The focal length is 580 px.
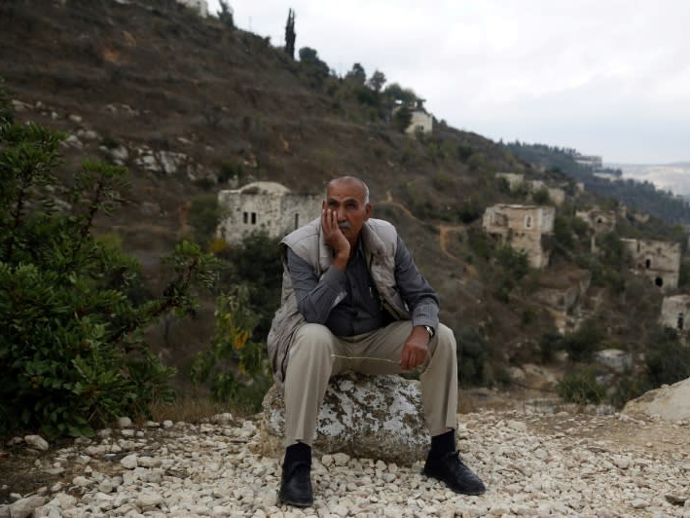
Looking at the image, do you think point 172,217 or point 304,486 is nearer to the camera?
point 304,486

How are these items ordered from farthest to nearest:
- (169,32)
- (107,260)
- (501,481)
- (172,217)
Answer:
(169,32), (172,217), (107,260), (501,481)

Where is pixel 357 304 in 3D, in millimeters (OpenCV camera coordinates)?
(68, 243, 3115)

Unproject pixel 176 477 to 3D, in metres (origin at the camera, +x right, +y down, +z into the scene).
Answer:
(-0.84, 1.09, 2.91)

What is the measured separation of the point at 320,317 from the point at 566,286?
29.7 m

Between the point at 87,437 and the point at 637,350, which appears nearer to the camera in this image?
the point at 87,437

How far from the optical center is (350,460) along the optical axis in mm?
3223

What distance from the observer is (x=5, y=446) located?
9.99 feet

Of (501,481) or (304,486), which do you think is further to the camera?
(501,481)

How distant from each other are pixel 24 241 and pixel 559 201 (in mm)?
53016

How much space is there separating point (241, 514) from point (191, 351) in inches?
476

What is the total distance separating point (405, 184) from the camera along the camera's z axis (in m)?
37.0

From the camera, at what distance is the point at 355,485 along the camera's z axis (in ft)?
9.53

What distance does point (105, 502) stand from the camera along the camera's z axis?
252cm

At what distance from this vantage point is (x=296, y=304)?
9.71 feet

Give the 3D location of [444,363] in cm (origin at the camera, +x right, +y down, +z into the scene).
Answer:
(51, 54, 297)

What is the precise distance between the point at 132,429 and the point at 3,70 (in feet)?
92.5

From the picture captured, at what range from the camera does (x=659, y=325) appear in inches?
1056

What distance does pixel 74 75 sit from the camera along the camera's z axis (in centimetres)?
2881

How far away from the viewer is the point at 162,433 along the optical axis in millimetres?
3552

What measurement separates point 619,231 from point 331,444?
159ft

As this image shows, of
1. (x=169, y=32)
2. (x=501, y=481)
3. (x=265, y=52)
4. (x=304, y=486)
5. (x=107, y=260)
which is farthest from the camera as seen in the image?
(x=265, y=52)

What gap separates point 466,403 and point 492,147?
76.9 metres
